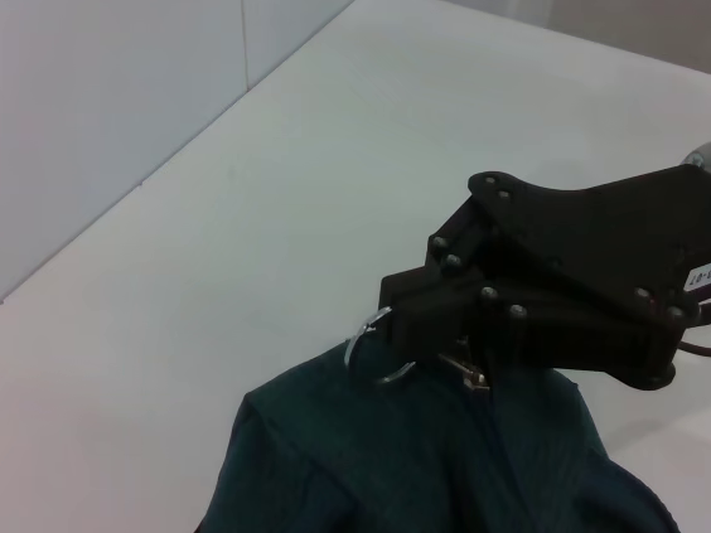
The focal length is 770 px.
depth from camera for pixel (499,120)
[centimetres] 61.8 cm.
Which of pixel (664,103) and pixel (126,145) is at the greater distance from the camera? Pixel (664,103).
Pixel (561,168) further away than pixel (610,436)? Yep.
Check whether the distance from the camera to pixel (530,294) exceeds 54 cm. Nope.
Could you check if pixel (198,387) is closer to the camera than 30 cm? Nope.
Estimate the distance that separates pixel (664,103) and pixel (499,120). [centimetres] 14.5 cm.
